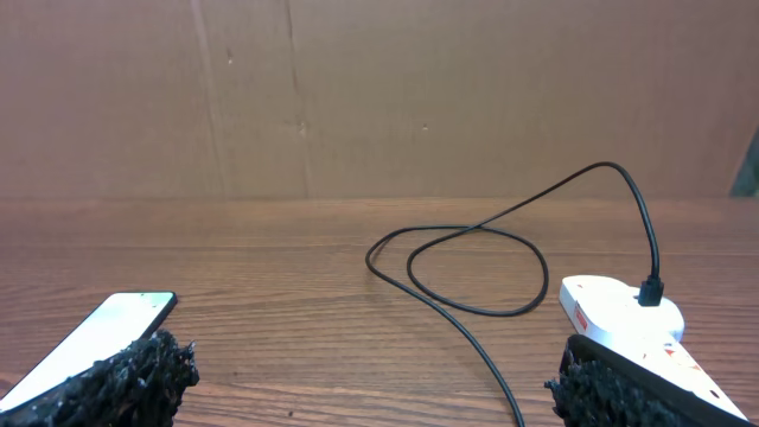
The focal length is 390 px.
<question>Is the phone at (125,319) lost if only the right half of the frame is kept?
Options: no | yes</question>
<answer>yes</answer>
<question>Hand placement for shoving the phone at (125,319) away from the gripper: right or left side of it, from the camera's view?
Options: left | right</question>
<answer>right</answer>
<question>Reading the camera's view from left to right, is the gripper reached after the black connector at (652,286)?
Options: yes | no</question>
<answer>no</answer>
